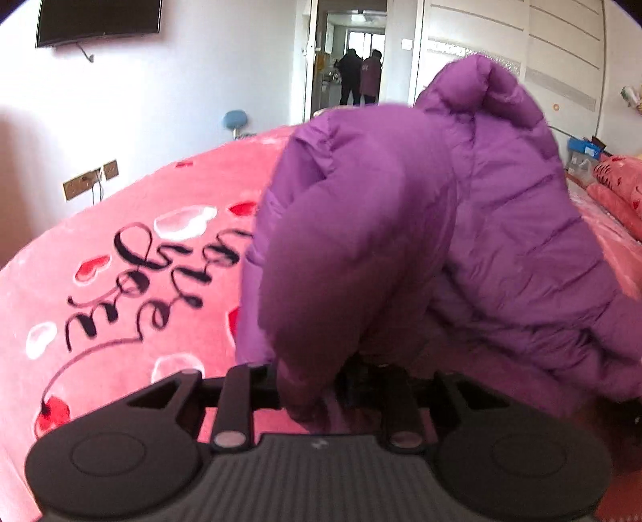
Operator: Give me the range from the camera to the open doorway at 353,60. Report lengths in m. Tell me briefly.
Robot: Measured from the camera, the open doorway at 353,60 is 2.608 metres away.
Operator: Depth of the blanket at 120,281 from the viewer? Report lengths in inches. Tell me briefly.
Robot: The blanket at 120,281 is at a depth of 10.9 inches.
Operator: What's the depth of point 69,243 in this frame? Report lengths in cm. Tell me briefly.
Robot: From where the picture was taken, point 69,243 is about 32.1 centimetres away.
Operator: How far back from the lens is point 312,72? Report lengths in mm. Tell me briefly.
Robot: Point 312,72 lies at roughly 2070 millimetres from the camera.
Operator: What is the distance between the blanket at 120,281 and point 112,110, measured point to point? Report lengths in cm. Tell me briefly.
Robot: The distance from the blanket at 120,281 to point 112,110 is 132.2 centimetres.
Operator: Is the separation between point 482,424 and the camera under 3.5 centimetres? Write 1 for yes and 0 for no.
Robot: 0
